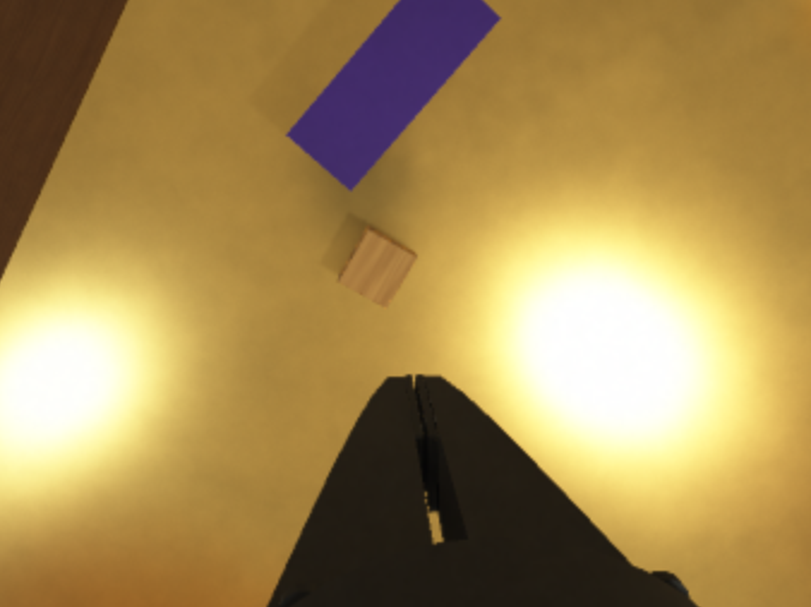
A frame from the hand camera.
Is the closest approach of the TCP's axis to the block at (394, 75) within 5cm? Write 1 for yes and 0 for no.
0
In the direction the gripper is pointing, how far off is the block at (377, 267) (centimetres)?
Around 19.7cm forward.
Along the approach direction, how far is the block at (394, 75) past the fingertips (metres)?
Something like 0.178m.
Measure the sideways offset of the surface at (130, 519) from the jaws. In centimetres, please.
From here, 16.5cm left.
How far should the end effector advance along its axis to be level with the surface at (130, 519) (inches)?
The surface at (130, 519) is 8.4in ahead.
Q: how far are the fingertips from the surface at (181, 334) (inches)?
Something like 9.9in.
